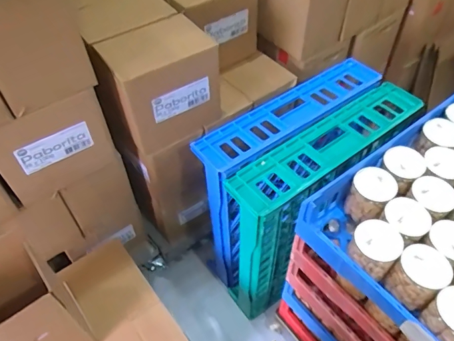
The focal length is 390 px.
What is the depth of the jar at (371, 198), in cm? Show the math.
Opposite edges: (389, 173), (351, 218)
Actual span ~ 14.5 cm
Span in pixels = sqrt((389 - 351)**2 + (218 - 173)**2) = 59 px
Distance from the camera = focal length * actual span / span in pixels = 390 * 14.5 / 59 = 95.8 cm
